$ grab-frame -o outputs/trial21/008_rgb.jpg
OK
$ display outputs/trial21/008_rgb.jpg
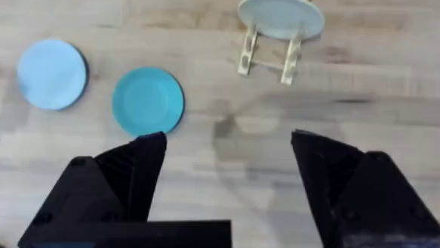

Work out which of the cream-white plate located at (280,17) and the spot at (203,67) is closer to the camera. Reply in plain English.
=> Of the cream-white plate located at (280,17) and the spot at (203,67), the one in front from the camera's view is the cream-white plate located at (280,17).
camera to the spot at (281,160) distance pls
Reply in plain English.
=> The distance between the camera and the spot at (281,160) comes out to 43.1 centimeters.
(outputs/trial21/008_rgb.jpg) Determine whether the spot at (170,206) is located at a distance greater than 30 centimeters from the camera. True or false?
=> True
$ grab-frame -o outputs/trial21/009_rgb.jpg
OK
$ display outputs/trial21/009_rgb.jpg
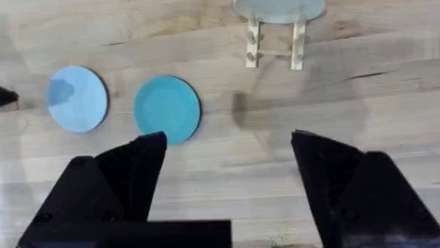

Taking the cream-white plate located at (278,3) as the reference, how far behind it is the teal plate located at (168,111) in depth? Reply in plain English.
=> Relative to the camera, the teal plate located at (168,111) is deeper than the cream-white plate located at (278,3) by 12.3 centimeters.
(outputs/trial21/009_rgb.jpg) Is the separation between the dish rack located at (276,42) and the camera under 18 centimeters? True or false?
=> False
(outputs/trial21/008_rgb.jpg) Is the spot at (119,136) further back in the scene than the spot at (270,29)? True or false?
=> True
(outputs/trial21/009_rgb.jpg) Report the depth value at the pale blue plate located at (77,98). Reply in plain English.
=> From the lens, the pale blue plate located at (77,98) is about 49.2 centimeters away.
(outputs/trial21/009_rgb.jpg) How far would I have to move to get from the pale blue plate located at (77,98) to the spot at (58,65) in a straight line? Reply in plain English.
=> Between the pale blue plate located at (77,98) and the spot at (58,65), the distance is 7.0 centimeters.
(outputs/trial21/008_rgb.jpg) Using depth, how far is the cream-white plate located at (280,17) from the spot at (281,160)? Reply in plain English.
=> From the cream-white plate located at (280,17) to the spot at (281,160) it is 21.0 centimeters.
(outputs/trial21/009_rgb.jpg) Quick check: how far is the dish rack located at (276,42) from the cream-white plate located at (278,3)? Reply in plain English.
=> A straight line from the dish rack located at (276,42) to the cream-white plate located at (278,3) would be 8.4 centimeters long.
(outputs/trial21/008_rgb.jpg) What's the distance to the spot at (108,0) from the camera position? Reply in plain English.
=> In camera coordinates, the spot at (108,0) has a depth of 44.9 centimeters.
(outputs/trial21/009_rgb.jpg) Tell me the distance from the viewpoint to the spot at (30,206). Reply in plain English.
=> The photo places the spot at (30,206) at a depth of 55.2 centimeters.
